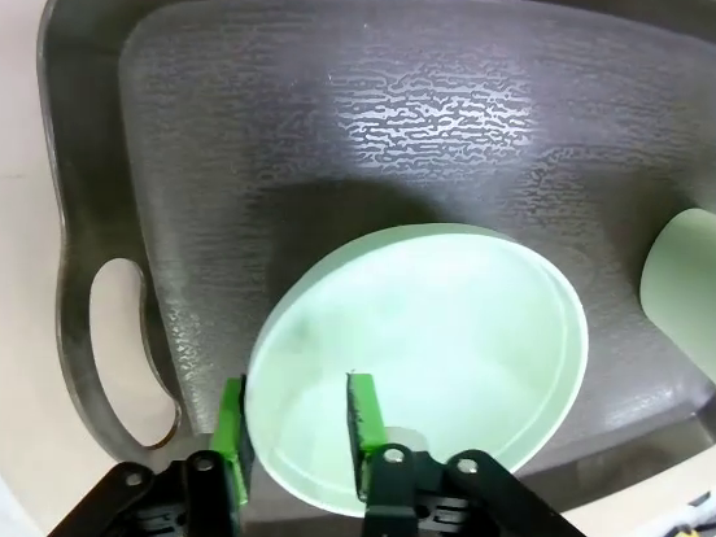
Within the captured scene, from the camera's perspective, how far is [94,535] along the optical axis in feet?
0.246

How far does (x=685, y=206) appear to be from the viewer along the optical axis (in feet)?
0.658

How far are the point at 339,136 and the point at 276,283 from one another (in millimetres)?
60

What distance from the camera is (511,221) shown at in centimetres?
18.5

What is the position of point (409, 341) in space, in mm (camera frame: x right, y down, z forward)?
(21, 29, 186)

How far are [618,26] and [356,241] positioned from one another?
143 mm

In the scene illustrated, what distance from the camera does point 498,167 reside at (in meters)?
0.175

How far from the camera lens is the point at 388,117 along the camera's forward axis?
159 millimetres

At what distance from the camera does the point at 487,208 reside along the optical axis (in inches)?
7.11

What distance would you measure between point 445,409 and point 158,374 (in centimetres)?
12.3

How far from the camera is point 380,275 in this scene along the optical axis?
0.172m

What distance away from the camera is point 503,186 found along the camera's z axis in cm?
17.8

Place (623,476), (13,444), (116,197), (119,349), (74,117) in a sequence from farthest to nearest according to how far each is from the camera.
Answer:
(623,476) → (13,444) → (119,349) → (116,197) → (74,117)

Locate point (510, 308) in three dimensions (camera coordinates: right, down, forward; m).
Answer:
(0.061, 0.016, 0.180)

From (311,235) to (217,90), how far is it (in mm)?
62

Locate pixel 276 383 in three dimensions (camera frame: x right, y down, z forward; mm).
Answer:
(-29, 41, 162)

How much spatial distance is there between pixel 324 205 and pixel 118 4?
0.330 feet

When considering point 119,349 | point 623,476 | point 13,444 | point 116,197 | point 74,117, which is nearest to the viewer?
point 74,117

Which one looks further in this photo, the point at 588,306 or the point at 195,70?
the point at 588,306

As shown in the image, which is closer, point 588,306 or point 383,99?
point 383,99

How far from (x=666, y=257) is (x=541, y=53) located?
0.383 ft

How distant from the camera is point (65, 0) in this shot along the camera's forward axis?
106 millimetres
